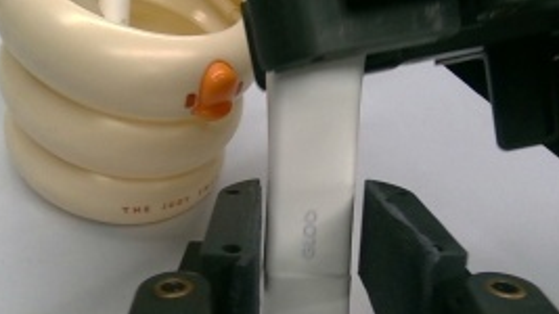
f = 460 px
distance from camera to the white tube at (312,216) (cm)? 9.4 centimeters
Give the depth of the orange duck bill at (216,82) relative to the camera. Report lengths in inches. 6.2 inches
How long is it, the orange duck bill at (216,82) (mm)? 21 millimeters
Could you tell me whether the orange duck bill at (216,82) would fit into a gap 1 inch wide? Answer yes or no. yes
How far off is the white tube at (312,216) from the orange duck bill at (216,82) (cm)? 8.4 centimeters
